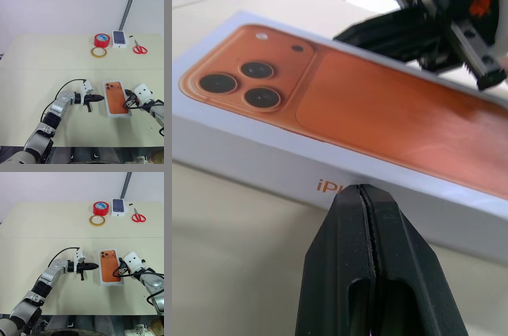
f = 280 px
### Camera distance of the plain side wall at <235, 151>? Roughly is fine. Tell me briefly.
About 102 millimeters.

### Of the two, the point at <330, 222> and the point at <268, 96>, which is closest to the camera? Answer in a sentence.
The point at <330, 222> is closer.

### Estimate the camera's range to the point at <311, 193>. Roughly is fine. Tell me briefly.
Roughly 112 millimeters.

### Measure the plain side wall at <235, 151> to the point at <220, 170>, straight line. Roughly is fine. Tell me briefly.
19 millimeters or so.

